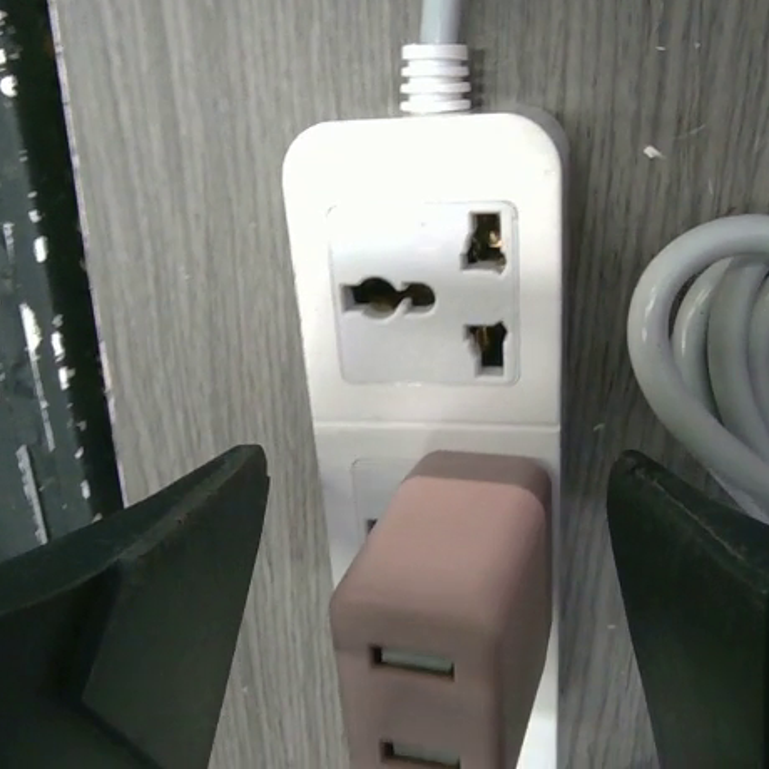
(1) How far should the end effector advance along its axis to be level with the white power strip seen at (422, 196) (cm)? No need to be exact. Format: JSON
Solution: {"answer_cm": 2}
